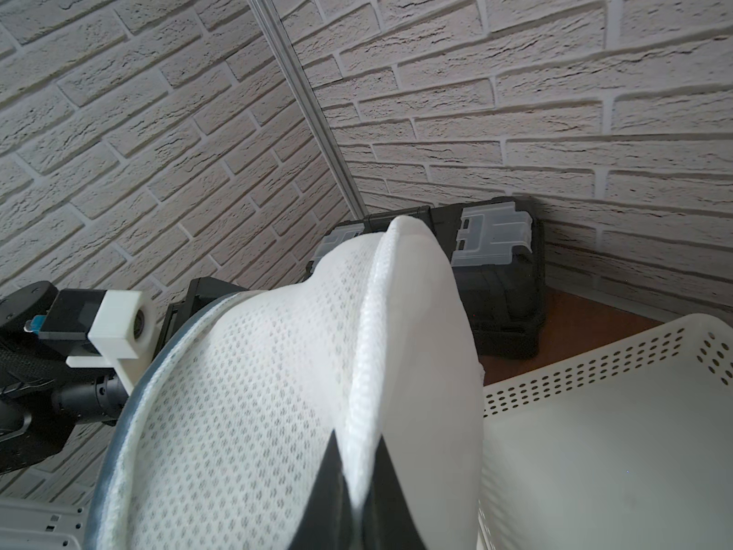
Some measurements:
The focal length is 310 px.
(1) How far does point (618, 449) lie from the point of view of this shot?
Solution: The depth is 387 millimetres.
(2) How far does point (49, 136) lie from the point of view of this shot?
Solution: The depth is 509 millimetres.
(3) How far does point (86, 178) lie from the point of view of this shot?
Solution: The depth is 552 millimetres.
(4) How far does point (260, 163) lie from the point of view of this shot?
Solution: The depth is 755 millimetres.
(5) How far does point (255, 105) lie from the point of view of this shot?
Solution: The depth is 717 millimetres.
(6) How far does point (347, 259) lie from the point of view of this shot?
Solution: The depth is 125 millimetres.
